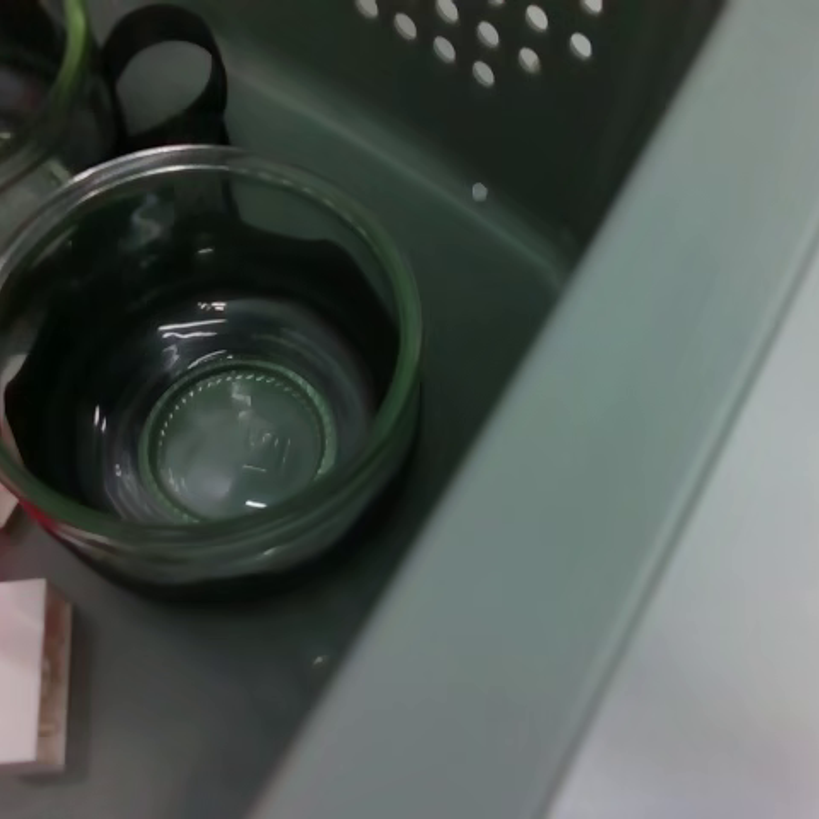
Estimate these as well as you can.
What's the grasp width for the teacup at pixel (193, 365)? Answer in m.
0.075
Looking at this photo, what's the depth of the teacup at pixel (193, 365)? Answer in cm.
21.3
